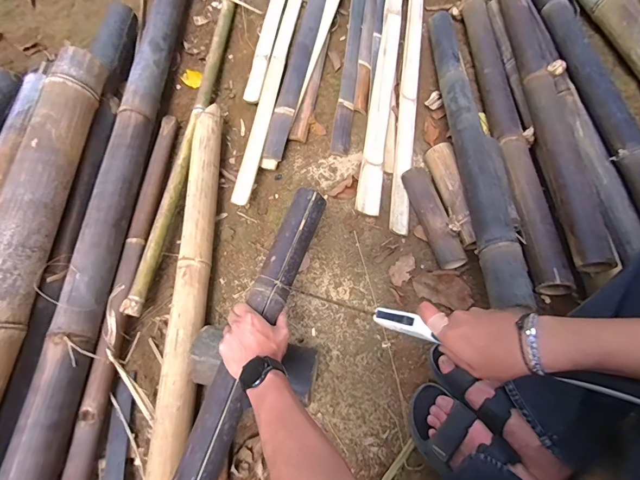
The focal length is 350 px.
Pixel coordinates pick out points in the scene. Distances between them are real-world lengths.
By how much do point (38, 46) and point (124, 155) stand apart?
0.65 meters

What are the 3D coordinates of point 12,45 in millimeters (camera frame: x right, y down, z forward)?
(-929, -586, 1056)

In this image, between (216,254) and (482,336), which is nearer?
(482,336)

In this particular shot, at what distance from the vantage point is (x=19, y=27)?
107.4cm

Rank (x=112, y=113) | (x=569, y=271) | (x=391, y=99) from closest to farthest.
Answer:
(x=569, y=271)
(x=112, y=113)
(x=391, y=99)

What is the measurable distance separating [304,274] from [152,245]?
321 millimetres

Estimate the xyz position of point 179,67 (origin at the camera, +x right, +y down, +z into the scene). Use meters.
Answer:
(-0.392, -0.482, 0.978)

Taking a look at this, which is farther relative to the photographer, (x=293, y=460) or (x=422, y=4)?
(x=422, y=4)

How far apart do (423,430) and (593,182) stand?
615mm

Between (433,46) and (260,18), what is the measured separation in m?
0.51

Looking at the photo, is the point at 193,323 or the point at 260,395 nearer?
the point at 260,395

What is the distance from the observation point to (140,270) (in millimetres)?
706

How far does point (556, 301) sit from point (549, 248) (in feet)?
0.37

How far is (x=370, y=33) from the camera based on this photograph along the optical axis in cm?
101.4

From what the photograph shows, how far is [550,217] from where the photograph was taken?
2.372ft

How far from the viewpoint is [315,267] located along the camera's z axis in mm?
761

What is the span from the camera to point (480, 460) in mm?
512

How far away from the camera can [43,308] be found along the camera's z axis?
0.64 metres

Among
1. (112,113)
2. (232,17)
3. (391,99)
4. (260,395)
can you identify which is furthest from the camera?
(232,17)

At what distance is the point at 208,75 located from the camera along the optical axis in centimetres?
92.2

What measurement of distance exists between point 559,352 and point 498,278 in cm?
29.5

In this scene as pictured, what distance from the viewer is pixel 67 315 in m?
0.61

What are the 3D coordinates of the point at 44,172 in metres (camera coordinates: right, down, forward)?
(-0.519, -0.127, 0.658)
